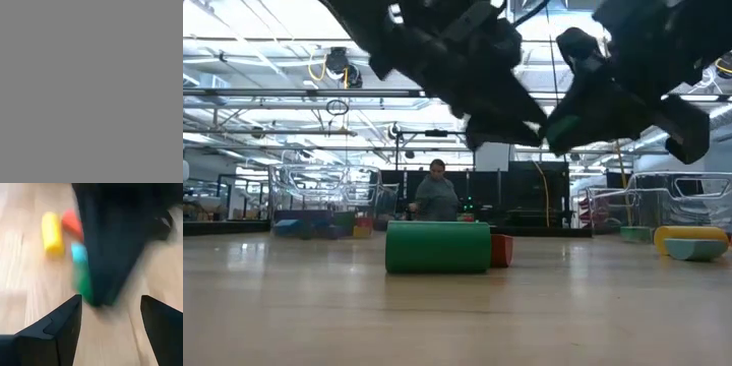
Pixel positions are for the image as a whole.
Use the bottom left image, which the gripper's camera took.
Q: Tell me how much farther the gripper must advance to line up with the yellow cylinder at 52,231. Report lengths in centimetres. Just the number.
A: 15.8
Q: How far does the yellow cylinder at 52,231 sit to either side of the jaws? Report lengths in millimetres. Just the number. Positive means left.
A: 77
